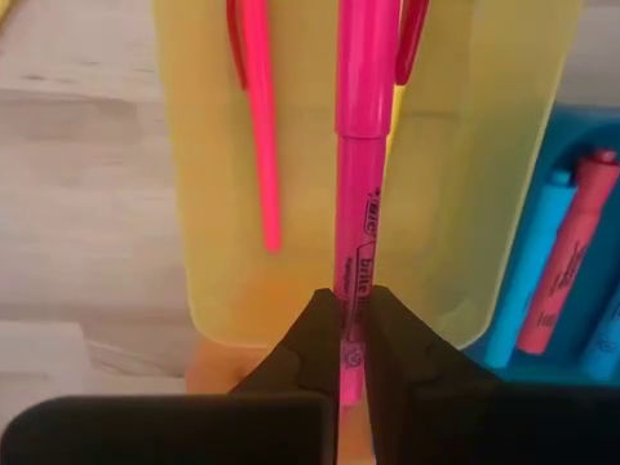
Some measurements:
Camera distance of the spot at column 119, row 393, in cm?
About 30 cm.
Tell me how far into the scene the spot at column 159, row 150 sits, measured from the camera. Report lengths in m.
About 0.21 m.
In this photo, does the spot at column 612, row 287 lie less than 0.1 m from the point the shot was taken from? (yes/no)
No.
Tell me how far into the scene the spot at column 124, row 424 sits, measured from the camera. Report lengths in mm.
About 34 mm.
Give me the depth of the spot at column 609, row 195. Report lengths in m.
About 0.22 m.
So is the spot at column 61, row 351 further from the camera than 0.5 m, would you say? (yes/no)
No.
